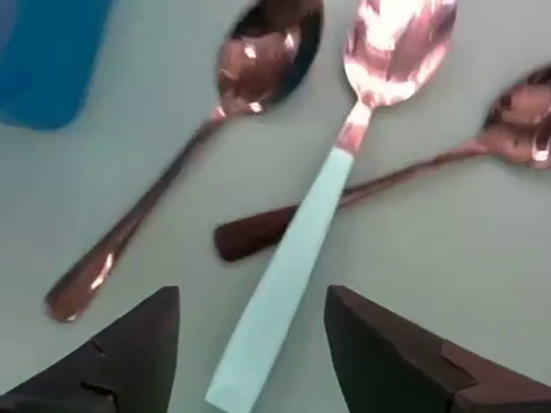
> Compute the lateral displacement of the all-metal spoon at (184, 146) from the center of the fingertips.
2.7 centimeters left
> Shift the hand to face the dark-handled spoon at (545, 122): how much over and up or down?
11.7 centimeters right, 3.9 centimeters up
> Is the teal-handled spoon at (310, 232) to the gripper's left or to its right?
Right
> How much approach distance remains between the fingertips and the all-metal spoon at (184, 146)?
9.8 centimeters
> What vertical jog, in the end effector's frame, puts the fingertips in line with the all-metal spoon at (184, 146)?
2.6 centimeters up
